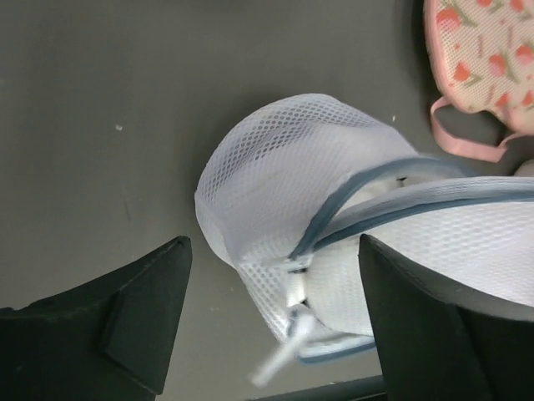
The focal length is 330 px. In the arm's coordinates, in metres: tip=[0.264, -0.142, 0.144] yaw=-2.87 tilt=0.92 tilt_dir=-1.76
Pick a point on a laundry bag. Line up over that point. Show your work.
Laundry bag: at (310, 175)
Going straight down, the gripper lands at: (224, 225)
Gap right in the picture ≈ 0.037 m
Gap up in the picture ≈ 0.031 m
Picture right, in the arm's axes = (cos(yaw), sin(yaw)) = (cos(-2.87), sin(-2.87)) = (-0.963, -0.268)
Picture up, in the arm's axes = (-sin(yaw), cos(yaw)) = (0.268, -0.963)
Move = gap right · picture right + gap up · picture up = 0.037 · (-0.963, -0.268) + 0.031 · (0.268, -0.963) = (-0.027, -0.040) m
Goal = tip + move = (0.264, -0.142) + (-0.027, -0.040) = (0.237, -0.182) m
Distance to move = √((-0.027)² + (-0.040)²) = 0.048 m
Lined up before the move (within 0.02 m)? 0.048 ≥ 0.02, so no
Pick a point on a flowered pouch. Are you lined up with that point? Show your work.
Flowered pouch: at (479, 39)
Going straight down, the gripper lands at: (224, 225)
Gap right in the picture ≈ 0.285 m
Gap up in the picture ≈ 0.171 m
Picture right, in the arm's axes = (cos(yaw), sin(yaw)) = (cos(-2.87), sin(-2.87)) = (-0.963, -0.268)
Picture up, in the arm's axes = (-sin(yaw), cos(yaw)) = (0.268, -0.963)
Move = gap right · picture right + gap up · picture up = 0.285 · (-0.963, -0.268) + 0.171 · (0.268, -0.963) = (-0.229, -0.241) m
Goal = tip + move = (0.264, -0.142) + (-0.229, -0.241) = (0.035, -0.383) m
Distance to move = √((-0.229)² + (-0.241)²) = 0.332 m
Lined up (within 0.02 m)? 0.332 ≥ 0.02, so no
